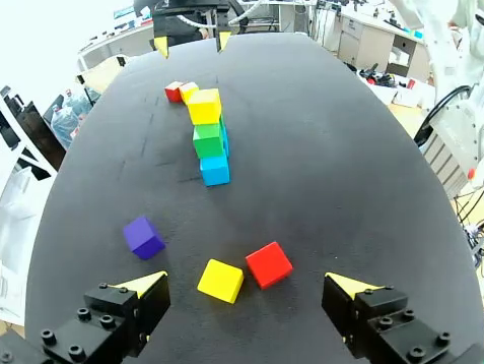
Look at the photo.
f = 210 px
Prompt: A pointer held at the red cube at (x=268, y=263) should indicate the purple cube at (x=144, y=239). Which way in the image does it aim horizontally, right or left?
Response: Left

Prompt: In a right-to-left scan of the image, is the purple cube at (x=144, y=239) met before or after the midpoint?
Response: After

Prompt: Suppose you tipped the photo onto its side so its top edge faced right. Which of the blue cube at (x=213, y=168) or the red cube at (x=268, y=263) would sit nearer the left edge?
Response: The red cube

